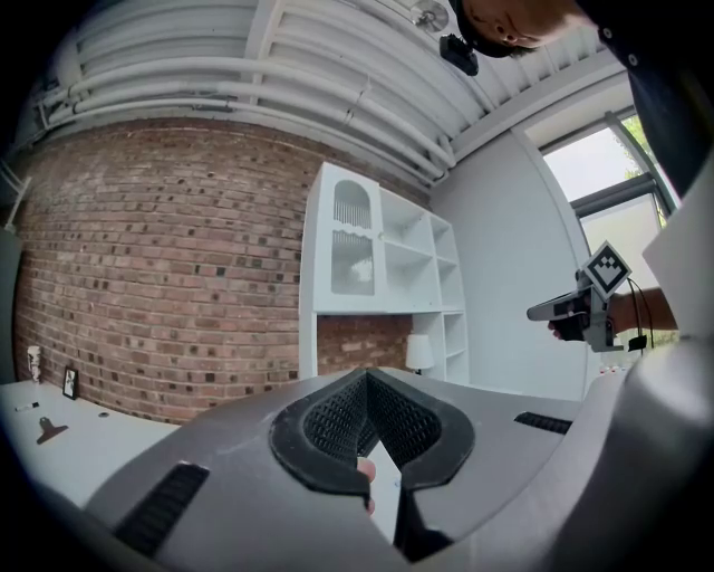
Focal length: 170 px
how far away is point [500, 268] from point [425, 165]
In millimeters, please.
1054 millimeters
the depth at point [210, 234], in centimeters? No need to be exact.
63 centimeters
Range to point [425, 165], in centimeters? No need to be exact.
125 centimeters
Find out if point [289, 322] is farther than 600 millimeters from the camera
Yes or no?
Yes
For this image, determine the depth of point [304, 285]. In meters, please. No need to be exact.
0.67 meters
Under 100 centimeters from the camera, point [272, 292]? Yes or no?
Yes
